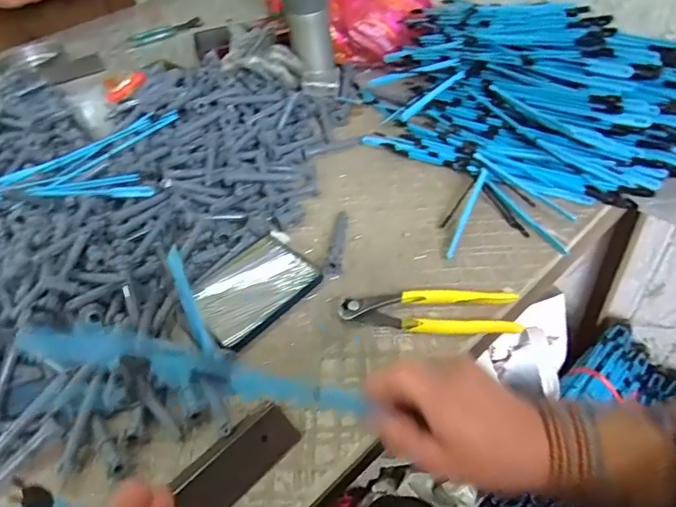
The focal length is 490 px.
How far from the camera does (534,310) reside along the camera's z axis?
2.611ft

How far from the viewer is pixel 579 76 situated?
22.77 inches

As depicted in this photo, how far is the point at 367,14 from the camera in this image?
793 mm

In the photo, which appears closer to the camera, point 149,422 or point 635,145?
point 149,422

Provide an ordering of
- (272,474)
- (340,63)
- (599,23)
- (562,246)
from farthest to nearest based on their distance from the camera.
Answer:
(340,63), (599,23), (562,246), (272,474)

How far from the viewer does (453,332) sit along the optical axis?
453 mm

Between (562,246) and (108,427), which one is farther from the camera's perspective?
(562,246)

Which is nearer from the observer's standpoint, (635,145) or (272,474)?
(272,474)

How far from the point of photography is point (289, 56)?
30.20 inches

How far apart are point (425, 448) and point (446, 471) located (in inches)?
0.64

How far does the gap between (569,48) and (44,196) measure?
63.5cm

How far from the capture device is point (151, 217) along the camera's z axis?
0.586 metres

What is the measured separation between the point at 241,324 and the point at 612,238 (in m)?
0.644

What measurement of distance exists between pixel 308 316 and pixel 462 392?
237 mm

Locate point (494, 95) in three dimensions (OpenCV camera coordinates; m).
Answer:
(0.202, -0.204, 0.631)

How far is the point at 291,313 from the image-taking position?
1.629 ft

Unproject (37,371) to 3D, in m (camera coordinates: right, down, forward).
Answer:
(-0.268, 0.105, 0.440)

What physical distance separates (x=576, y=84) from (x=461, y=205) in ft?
0.658

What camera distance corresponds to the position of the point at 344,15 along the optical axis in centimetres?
81.3

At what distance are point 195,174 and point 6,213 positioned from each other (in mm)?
212

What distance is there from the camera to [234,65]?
76.6 centimetres

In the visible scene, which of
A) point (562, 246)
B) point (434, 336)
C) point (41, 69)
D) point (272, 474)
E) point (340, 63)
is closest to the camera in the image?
point (272, 474)

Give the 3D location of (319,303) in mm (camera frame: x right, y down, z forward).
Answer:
(-18, 51, 500)
